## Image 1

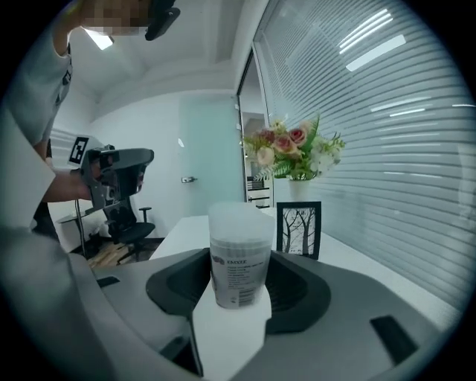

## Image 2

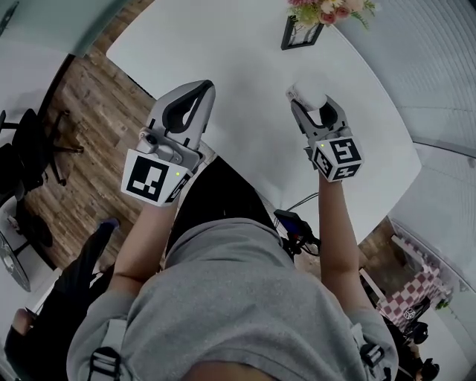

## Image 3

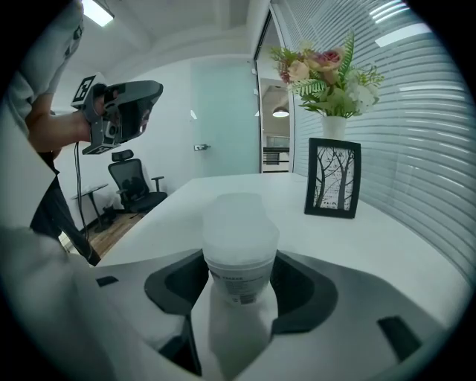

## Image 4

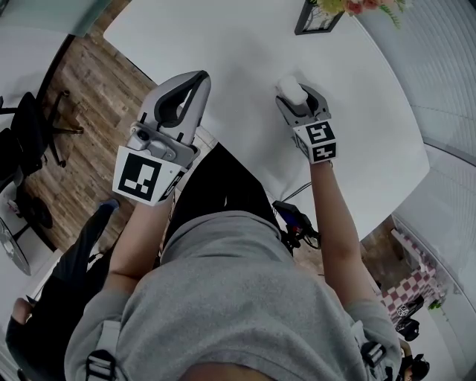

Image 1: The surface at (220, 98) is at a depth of 1.5m.
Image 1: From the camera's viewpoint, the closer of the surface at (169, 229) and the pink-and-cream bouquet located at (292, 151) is the pink-and-cream bouquet located at (292, 151).
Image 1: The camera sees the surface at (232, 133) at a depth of 1.6m.
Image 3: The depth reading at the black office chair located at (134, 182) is 1.3m.
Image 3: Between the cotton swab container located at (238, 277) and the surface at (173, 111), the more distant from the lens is the surface at (173, 111).
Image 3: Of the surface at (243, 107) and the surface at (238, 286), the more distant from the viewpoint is the surface at (243, 107).
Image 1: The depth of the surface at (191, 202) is 1.6m.
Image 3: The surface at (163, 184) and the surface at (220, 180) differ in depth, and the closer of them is the surface at (220, 180).
